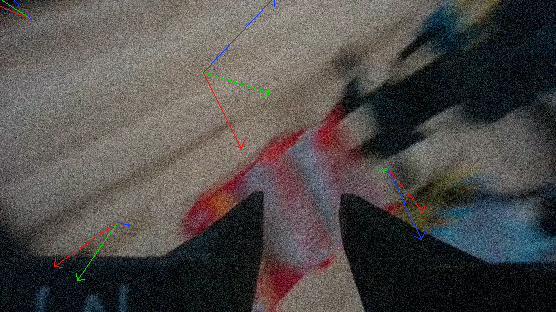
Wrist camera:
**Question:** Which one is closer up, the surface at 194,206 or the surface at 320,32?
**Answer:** surface at 194,206

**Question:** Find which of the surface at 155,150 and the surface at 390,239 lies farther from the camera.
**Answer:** surface at 155,150

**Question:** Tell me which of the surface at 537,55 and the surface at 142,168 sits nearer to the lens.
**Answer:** surface at 537,55

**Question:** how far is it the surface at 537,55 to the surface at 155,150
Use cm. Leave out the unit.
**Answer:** 36.3

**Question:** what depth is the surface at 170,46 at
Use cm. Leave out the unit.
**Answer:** 36.1

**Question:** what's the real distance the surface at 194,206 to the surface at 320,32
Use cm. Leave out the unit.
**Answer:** 33.3

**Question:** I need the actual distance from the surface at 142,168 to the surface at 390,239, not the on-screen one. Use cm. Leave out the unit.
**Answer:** 31.1

